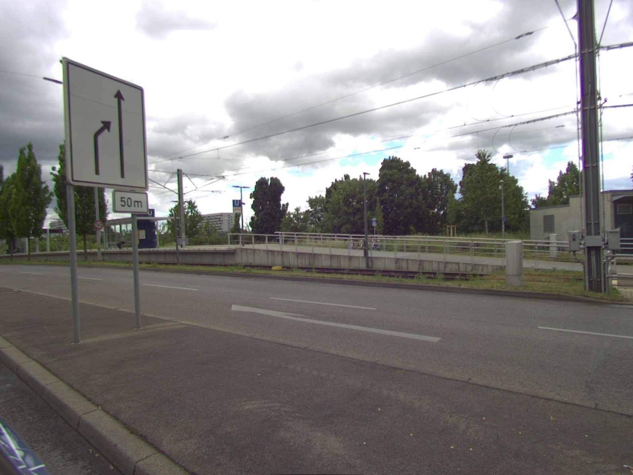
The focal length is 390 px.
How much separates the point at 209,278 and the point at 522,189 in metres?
31.0

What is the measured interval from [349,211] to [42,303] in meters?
37.8

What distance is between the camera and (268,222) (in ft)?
194

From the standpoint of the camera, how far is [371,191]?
47371 millimetres

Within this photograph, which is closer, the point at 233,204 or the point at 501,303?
the point at 501,303

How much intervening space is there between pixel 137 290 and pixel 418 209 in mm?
37317

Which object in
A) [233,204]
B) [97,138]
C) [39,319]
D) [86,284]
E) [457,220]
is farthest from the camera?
[457,220]

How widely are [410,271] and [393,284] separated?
23.8 ft

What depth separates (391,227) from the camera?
4582 centimetres

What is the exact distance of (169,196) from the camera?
6.38 m

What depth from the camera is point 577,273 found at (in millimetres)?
13831

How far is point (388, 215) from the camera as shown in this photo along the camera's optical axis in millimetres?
46360

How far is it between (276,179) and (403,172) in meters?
21.1

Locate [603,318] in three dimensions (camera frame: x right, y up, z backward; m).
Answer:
(5.02, -1.37, -6.88)

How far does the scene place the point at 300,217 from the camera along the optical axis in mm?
44833

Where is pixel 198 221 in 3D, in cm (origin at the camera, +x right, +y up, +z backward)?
(-1631, 212, -5462)

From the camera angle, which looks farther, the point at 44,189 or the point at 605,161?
the point at 44,189

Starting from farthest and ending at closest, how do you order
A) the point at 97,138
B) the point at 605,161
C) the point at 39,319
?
the point at 605,161 → the point at 39,319 → the point at 97,138

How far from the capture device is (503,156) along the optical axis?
61210mm

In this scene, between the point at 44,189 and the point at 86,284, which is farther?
the point at 44,189

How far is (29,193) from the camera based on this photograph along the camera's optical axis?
111 ft

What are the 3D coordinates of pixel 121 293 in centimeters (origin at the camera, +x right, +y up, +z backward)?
(-566, -157, -1147)

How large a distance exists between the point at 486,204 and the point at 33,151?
39043 mm
